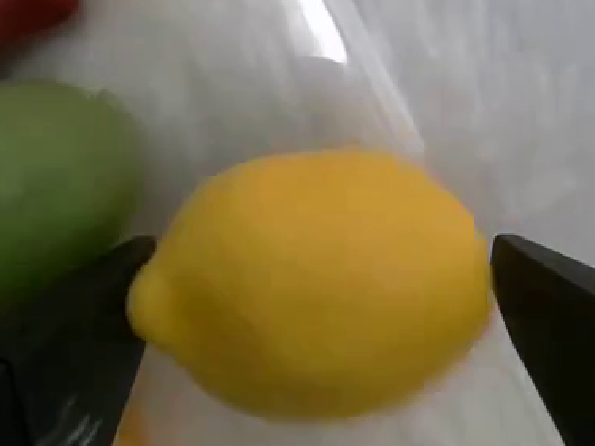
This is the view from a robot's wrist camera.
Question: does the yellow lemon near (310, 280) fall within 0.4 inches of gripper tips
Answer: No.

